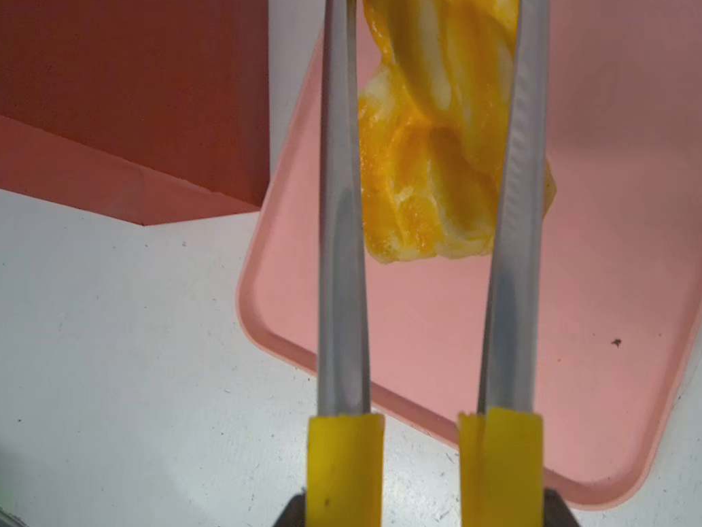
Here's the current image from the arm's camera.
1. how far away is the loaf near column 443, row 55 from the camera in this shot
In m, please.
The z-distance from the camera to the loaf near column 443, row 55 is 0.120m.
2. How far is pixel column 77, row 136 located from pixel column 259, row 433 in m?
The actual distance between pixel column 77, row 136 and pixel column 259, row 433 is close to 0.198m.
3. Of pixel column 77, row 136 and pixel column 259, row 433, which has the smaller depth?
When pixel column 77, row 136 and pixel column 259, row 433 are compared by distance to the camera, the closer is pixel column 77, row 136.
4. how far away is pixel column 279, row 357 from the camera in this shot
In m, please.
Pixel column 279, row 357 is at a depth of 0.303m.
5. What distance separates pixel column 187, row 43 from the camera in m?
Relative to the camera, pixel column 187, row 43 sits at a depth of 0.269m.
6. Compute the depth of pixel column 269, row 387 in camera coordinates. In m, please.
The camera depth at pixel column 269, row 387 is 0.313m.
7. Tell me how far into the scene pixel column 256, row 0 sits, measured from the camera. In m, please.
The distance between the lens and pixel column 256, row 0 is 0.323m.
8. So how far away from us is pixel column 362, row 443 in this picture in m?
The distance between the lens and pixel column 362, row 443 is 0.080m.
